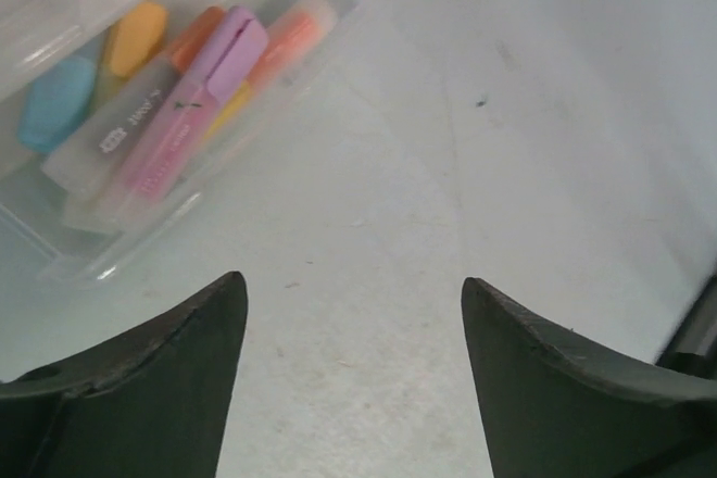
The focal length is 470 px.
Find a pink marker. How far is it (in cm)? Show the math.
Position in the image: (227, 57)
Endpoints: (115, 222), (254, 17)
Apparent size = sqrt((254 - 115)^2 + (222 - 17)^2) = 248 px
Physical size ≈ 11.3 cm
Depth = focal length * physical size / apparent size = 470 * 11.3 / 248 = 21.4 cm
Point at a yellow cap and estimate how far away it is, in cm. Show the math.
Position in the image: (135, 40)
Endpoints: (105, 68), (165, 8)
Apparent size = sqrt((165 - 105)^2 + (68 - 8)^2) = 85 px
Physical size ≈ 4.2 cm
Depth = focal length * physical size / apparent size = 470 * 4.2 / 85 = 23.2 cm
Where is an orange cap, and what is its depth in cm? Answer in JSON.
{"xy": [186, 46], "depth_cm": 21.9}
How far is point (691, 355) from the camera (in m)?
0.387
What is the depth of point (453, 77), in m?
0.325
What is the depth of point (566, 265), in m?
0.348
